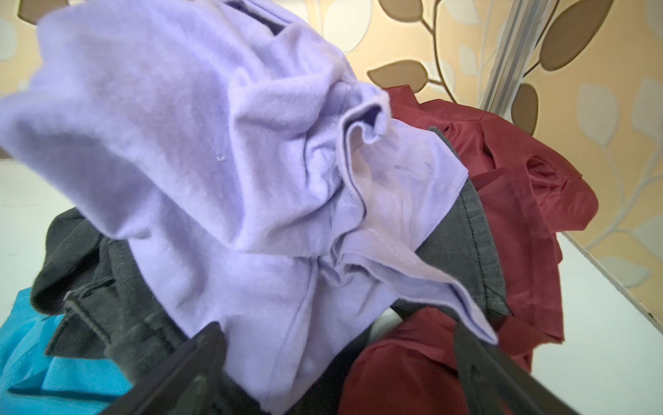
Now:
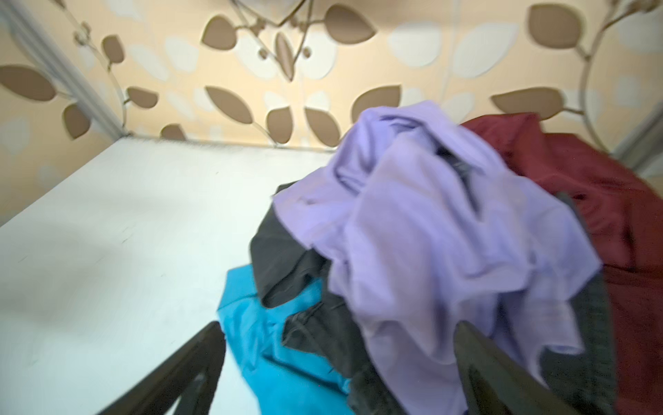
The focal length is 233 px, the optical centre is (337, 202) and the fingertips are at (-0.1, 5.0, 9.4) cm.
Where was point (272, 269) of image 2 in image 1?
[63, 246]
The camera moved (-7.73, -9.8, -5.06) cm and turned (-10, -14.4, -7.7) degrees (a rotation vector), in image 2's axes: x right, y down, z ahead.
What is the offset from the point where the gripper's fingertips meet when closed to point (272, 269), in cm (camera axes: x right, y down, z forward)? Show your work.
Match in image 1: (63, 246)
Lens distortion: small
With the camera's turn undone = (63, 246) rotated by (10, 14.4, 7.7) degrees = (173, 174)
Parallax in x = 173 − 272 = -99 px
Pixels from centre = 173 − 337 = -164 px
Depth = (focal length × move right − pixels from centre × move ahead) ÷ parallax = (233 × (-7.73) − (-164) × (-5.06)) ÷ (-99) = (-1801.09 − 829.84) ÷ (-99) = -2630.93 ÷ (-99) = 26.6 cm
Right of the camera ≈ -7.5 cm
Down from the camera ≈ 7.3 cm
Offset = (right, down, depth) − fingertips = (-7.5, 7.3, 26.6) − (-0.1, 5.0, 9.4) = (-7.4, 2.3, 17.2) cm
Would the fingertips close on that exact spot? no
